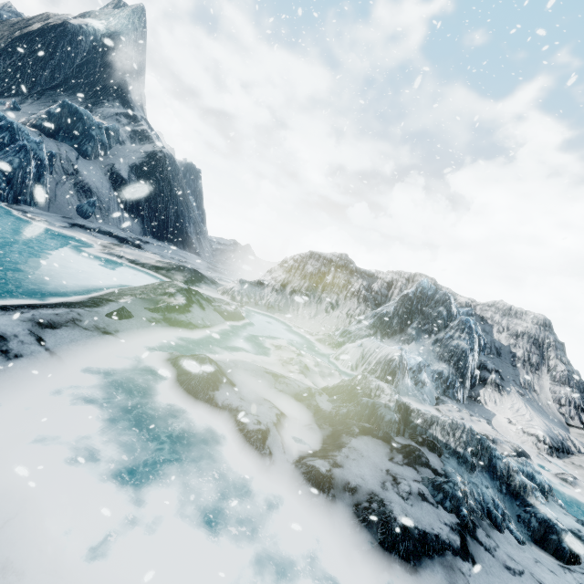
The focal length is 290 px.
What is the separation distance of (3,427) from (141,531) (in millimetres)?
2208

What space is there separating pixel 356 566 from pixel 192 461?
2547 millimetres

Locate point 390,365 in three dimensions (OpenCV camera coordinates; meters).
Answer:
(3.72, 2.79, 11.09)

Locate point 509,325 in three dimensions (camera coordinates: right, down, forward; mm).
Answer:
(12961, 1984, 17391)

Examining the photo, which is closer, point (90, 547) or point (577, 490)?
point (90, 547)

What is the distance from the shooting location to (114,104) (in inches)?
1523

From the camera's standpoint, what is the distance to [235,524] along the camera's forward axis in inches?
143

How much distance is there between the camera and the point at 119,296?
29.3 feet

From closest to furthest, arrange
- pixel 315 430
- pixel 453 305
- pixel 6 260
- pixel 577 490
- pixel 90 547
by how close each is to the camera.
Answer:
pixel 90 547 → pixel 315 430 → pixel 577 490 → pixel 6 260 → pixel 453 305

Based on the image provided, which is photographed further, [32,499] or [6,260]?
[6,260]

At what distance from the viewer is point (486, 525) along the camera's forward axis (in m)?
4.70

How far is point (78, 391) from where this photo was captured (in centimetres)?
476

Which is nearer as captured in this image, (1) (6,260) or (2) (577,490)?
(2) (577,490)

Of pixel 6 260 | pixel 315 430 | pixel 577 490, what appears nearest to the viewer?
pixel 315 430

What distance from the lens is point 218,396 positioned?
18.4 ft

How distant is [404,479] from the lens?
4730 mm

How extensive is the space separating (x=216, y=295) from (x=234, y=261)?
29802 millimetres

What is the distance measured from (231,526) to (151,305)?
698cm

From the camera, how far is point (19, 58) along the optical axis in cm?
3538

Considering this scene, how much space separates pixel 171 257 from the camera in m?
22.9

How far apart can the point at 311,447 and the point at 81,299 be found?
7.25 m

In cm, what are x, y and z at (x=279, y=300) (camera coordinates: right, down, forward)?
(-76, 54, 1809)

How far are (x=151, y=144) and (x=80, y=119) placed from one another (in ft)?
30.6
